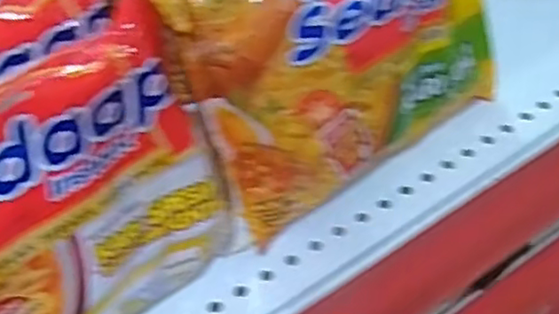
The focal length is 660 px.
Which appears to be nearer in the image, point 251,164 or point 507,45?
point 251,164

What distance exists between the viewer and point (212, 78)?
0.849 ft

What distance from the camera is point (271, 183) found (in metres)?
0.280

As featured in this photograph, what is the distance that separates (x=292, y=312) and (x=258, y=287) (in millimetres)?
18

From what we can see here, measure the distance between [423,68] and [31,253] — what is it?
0.575 feet

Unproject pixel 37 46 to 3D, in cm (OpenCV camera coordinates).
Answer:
(-8.5, -3.9, 24.5)

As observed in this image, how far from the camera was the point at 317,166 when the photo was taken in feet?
0.901

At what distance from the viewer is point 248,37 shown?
0.251 metres

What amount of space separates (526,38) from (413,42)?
10.4 cm

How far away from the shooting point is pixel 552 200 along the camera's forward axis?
0.318 metres

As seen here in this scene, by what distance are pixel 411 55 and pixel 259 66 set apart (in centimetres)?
7.0

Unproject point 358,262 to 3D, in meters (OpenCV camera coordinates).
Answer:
(0.034, 0.046, 0.281)

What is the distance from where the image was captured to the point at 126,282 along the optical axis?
253mm

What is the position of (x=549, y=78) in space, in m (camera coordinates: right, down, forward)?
(0.139, -0.040, 0.334)

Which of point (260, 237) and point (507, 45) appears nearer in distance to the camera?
point (260, 237)

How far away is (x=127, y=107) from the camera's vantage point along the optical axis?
235mm

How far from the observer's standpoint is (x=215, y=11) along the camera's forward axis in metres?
0.250

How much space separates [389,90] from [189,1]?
0.292ft

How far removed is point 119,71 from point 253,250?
9.7cm

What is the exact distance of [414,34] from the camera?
0.920 ft
